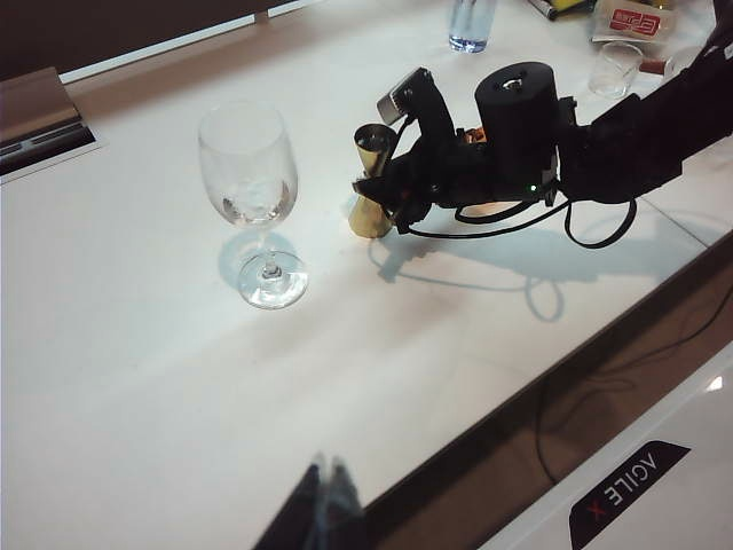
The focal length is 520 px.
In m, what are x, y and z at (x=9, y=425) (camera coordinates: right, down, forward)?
(-0.325, 0.132, 0.461)

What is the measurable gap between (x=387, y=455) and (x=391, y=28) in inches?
27.17

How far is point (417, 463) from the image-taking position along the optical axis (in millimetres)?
456

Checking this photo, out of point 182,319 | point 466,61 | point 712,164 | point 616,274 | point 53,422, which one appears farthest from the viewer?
point 466,61

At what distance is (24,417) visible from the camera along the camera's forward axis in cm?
46.5

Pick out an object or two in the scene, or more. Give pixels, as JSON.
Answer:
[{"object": "clear plastic cup", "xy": [616, 67]}]

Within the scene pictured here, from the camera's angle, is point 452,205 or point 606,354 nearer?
point 452,205

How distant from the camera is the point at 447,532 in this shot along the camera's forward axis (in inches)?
32.99

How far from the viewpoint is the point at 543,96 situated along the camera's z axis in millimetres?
399

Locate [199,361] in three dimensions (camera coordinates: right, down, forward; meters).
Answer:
(-0.170, 0.082, 0.503)

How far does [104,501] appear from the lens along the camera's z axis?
0.429 metres

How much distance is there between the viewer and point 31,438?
1.495 ft

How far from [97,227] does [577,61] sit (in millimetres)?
729

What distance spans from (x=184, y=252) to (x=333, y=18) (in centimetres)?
51.2

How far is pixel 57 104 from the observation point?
70.0cm

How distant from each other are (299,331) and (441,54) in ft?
1.742

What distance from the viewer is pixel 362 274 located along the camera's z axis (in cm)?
57.0

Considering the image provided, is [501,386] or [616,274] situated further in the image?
[616,274]
